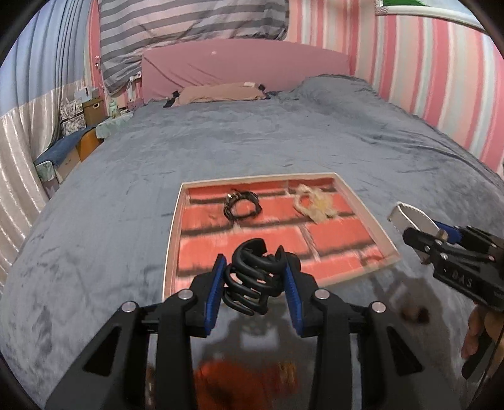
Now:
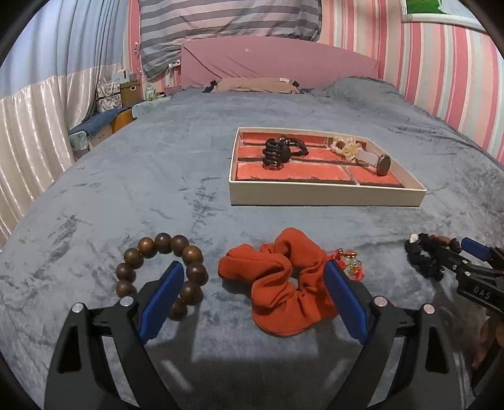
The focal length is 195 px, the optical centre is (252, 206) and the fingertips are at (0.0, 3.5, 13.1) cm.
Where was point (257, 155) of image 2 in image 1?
[202, 224]
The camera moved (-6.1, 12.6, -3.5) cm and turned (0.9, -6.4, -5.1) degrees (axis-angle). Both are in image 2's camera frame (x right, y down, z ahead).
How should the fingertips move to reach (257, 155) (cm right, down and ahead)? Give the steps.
In image 1: (202, 224)
Lens distortion: small
Without the rotation = (202, 224) rotated by (-0.9, 6.4, 5.1) degrees = (223, 223)
Parallax in y = 223 − 155 = 68 px
Pixels from centre = 223 − 206 = 17 px
Depth = (focal length × move down − pixels from centre × move ahead) / parallax = (195 × 12.6 − 17 × (-3.5)) / 68 = (2457 − (-59.5)) / 68 = 2516.5 / 68 = 37.0 cm
Right of the camera ≈ 0.9 cm
Down from the camera ≈ -9.9 cm
Offset = (right, down, depth) − fingertips = (0.9, -9.9, 37.0) − (0.0, 3.5, 13.1) = (0.9, -13.4, 23.9) cm
Is that point where the fingertips would close? no
